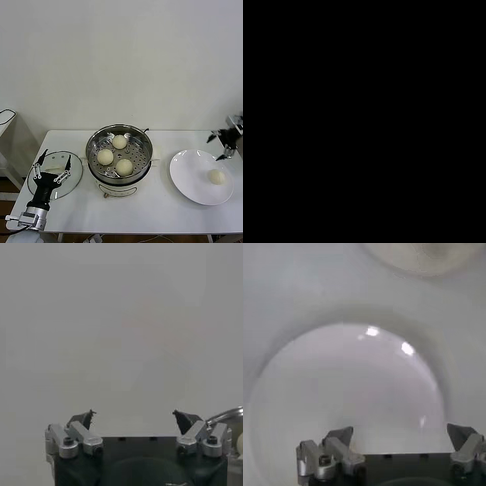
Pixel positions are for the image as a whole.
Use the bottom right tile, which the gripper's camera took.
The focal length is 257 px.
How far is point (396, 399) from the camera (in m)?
0.447
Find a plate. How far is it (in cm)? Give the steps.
Pixel: (337, 393)
Edge pixels: (253, 443), (429, 370)
Span in the image = √((429 − 253)² + (443 − 370)²) = 191 px
True span ≈ 30.4 cm
Depth = focal length × true span / span in the image = 257 × 30.4 / 191 = 40.9 cm
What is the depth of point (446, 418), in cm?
46.7
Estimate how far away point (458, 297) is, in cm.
49.1
